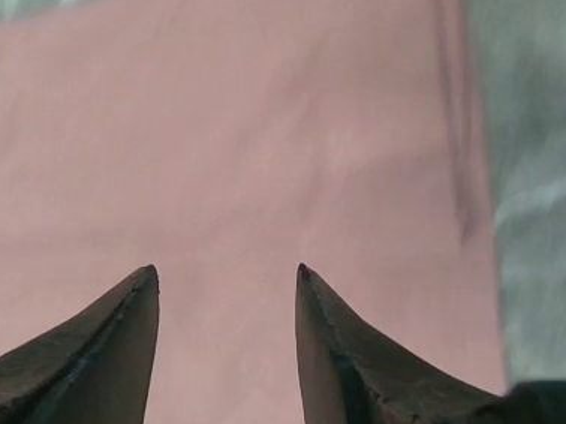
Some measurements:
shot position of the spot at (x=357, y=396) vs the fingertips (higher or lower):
lower
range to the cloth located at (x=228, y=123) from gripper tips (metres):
0.09
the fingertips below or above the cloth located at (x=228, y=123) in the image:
below
